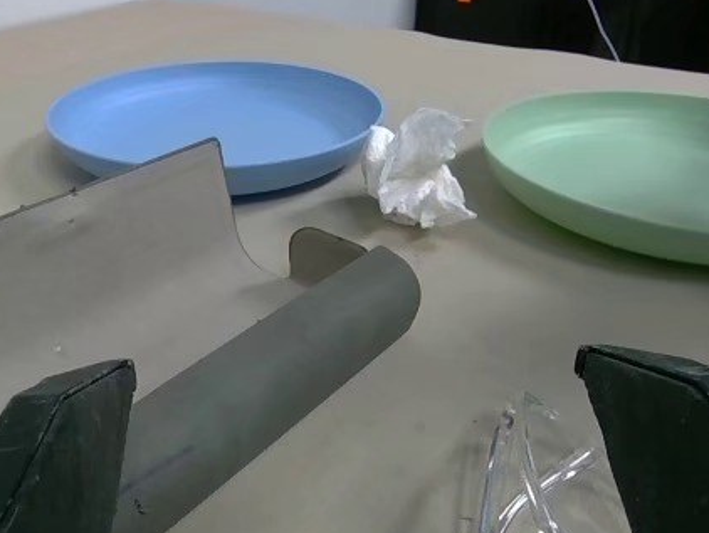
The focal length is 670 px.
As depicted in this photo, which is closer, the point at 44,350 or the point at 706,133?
the point at 44,350

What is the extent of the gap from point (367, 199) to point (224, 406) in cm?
18.7

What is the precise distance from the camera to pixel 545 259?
29.1 cm

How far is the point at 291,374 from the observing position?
188 millimetres

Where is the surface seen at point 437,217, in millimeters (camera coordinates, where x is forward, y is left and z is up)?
(304, -36, 21)

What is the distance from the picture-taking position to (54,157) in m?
0.374

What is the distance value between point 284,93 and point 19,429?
0.416 meters

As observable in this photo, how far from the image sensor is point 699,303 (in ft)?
0.867

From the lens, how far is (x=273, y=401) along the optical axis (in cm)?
18.2

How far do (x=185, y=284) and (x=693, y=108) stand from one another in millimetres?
322

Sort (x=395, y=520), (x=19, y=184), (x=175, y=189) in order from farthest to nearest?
(x=19, y=184), (x=175, y=189), (x=395, y=520)

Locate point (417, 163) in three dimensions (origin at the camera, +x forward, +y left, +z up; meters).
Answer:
(0.302, -0.027, 0.045)

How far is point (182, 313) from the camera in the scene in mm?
239

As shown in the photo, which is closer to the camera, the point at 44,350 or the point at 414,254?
the point at 44,350

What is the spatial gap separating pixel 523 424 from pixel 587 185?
0.612 ft

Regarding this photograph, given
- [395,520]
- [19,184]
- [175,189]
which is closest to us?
[395,520]

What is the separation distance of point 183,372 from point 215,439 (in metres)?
0.020

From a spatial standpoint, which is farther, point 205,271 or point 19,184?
point 19,184

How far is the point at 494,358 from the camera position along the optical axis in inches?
9.10

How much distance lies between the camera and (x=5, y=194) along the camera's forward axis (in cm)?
33.0

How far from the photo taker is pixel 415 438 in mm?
197

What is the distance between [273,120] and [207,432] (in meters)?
0.297

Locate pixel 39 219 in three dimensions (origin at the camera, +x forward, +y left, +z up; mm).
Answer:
(201, 99, 15)
